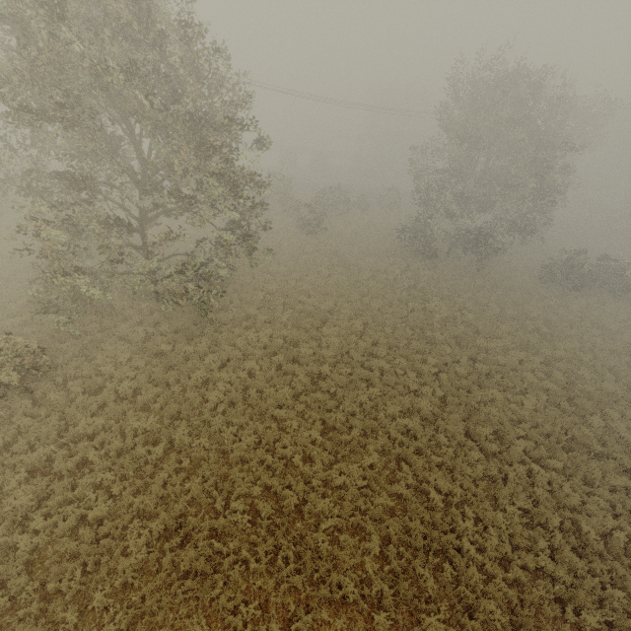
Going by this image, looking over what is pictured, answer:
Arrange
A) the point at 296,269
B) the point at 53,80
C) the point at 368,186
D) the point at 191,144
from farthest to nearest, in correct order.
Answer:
the point at 368,186, the point at 296,269, the point at 191,144, the point at 53,80

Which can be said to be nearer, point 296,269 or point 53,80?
point 53,80

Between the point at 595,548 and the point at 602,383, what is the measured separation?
34.8ft

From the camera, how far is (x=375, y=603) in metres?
8.37

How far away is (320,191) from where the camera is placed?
34.8m

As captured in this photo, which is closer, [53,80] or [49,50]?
[49,50]

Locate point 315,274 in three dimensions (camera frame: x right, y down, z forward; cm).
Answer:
(4, -293, 2259)

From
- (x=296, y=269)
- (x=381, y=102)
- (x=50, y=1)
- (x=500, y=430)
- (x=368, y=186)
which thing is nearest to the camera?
(x=50, y=1)

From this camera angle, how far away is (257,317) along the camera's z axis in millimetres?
17797

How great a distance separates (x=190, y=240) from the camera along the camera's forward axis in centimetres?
2528

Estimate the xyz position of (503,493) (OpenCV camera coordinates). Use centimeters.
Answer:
(662, 628, 1112)

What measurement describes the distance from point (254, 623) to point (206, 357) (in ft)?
31.1

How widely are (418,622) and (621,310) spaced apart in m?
29.0

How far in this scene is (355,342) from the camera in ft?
56.4

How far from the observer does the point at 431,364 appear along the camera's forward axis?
16.5 metres

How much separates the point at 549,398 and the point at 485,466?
6.25m

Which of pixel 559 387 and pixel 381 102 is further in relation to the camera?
pixel 381 102

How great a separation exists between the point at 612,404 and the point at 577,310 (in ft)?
35.5

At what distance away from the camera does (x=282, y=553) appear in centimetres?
875

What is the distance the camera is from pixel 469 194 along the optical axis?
26.3 metres
